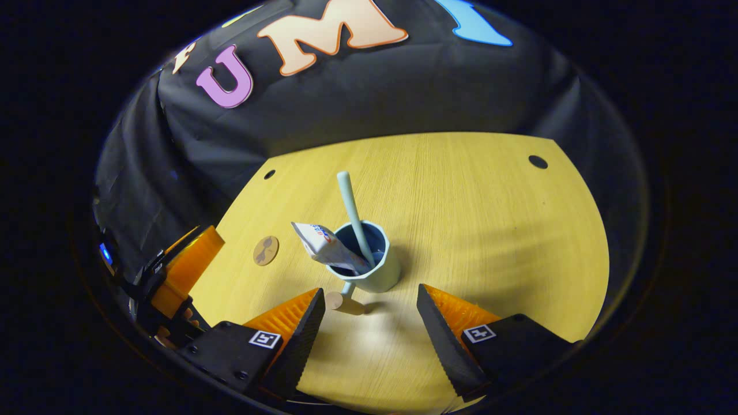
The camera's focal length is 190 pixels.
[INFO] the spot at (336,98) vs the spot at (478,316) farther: The spot at (336,98).
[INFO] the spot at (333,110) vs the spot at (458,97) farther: The spot at (333,110).
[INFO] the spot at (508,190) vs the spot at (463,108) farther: The spot at (463,108).
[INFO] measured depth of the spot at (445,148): 42.1 centimeters.
